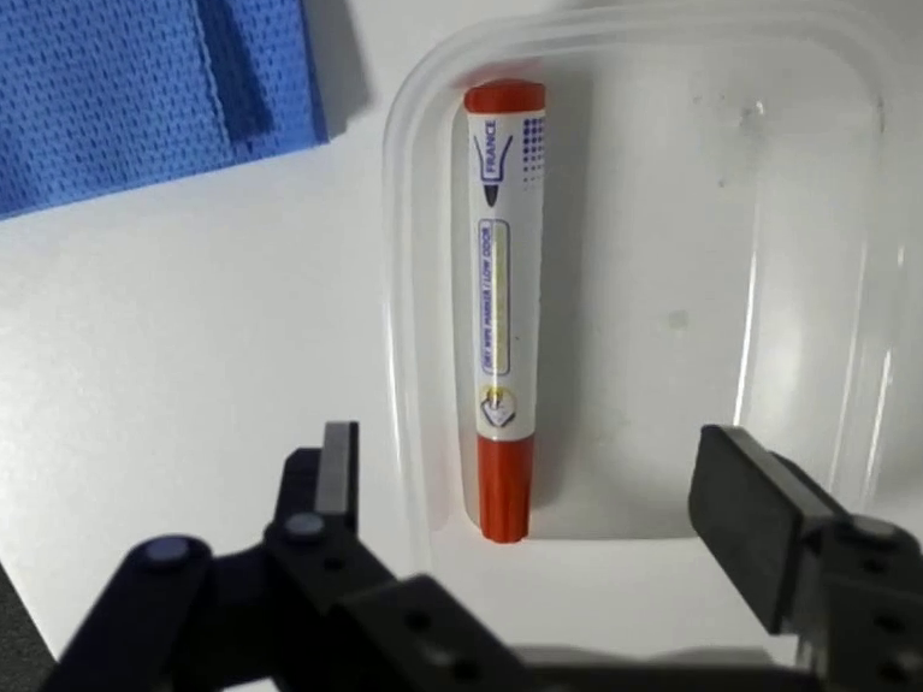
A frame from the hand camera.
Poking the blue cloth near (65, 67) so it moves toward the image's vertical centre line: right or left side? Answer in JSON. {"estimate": "left"}
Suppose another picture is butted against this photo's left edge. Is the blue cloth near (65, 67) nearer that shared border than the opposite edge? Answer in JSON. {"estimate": "yes"}
